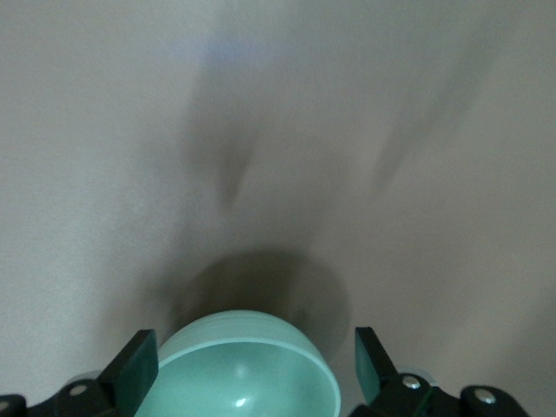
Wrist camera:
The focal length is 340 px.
From the wrist camera, does the bowl near 248,365 show up left or right of the gripper?

left

how far forward along the gripper's axis is the bowl near 248,365 relative to the finger tips
(in cm)

6.9

What's the vertical misalignment between the gripper heading and the bowl near 248,365, seen in the wrist cam in cm? Positive means up.

-6.0

